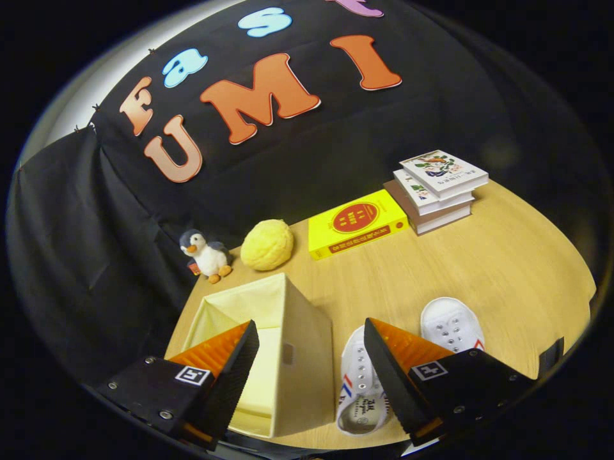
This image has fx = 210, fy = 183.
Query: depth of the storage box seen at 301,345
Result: about 21.7 cm
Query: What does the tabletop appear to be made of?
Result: The tabletop appears to be made of light-coloured wood.
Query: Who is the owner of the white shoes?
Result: The photo does not show who owns the white shoes, so I cannot tell.
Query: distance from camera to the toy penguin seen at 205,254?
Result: about 64.0 cm
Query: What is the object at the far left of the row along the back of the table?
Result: It is a plush toy penguin.
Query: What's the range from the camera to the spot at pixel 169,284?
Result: about 90.6 cm
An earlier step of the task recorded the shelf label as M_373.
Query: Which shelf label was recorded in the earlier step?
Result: The shelf label recorded in the earlier step was M_373.
